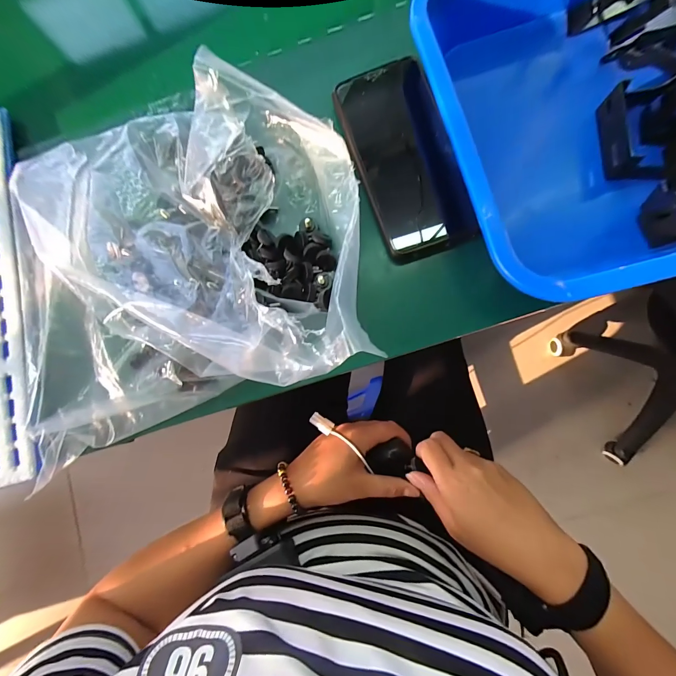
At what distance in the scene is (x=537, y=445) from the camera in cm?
92.0

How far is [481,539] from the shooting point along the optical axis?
0.280 metres

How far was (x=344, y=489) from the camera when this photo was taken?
1.050 ft

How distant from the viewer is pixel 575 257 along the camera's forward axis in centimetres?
27.8

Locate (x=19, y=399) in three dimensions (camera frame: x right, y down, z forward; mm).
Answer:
(-263, 51, 262)

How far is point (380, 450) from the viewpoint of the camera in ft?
1.128

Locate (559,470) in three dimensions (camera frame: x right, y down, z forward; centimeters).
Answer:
(60.3, 36.3, 91.8)

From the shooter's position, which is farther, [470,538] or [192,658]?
[470,538]

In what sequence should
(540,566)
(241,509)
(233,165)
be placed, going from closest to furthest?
(233,165), (540,566), (241,509)

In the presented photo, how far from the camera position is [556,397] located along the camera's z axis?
3.102 feet

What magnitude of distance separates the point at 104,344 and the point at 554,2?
0.458 metres

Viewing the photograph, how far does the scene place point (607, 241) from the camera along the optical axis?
265 millimetres

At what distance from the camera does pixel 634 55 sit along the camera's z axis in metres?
0.257

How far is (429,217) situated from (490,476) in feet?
0.762

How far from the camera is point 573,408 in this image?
934 millimetres

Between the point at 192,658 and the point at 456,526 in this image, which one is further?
the point at 456,526

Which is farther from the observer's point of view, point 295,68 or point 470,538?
point 295,68

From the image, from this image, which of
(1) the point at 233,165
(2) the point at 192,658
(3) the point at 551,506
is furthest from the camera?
(3) the point at 551,506

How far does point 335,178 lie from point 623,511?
3.790 feet

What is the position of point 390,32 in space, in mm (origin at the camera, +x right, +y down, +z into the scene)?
(48, -283, 308)

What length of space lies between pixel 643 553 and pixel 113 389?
1293 mm

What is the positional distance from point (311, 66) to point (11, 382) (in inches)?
15.29

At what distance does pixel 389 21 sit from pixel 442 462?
410 mm
